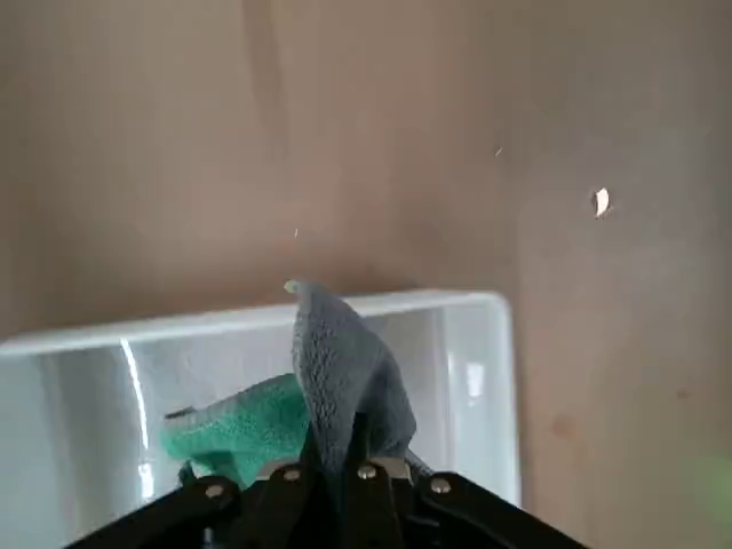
The camera sees the point at (713,395) at a depth of 410 mm.
Measured from the camera, the closer of the point at (284,143) and the point at (374,340) is the point at (374,340).
In camera coordinates, the point at (146,383) has a depth of 326 mm.
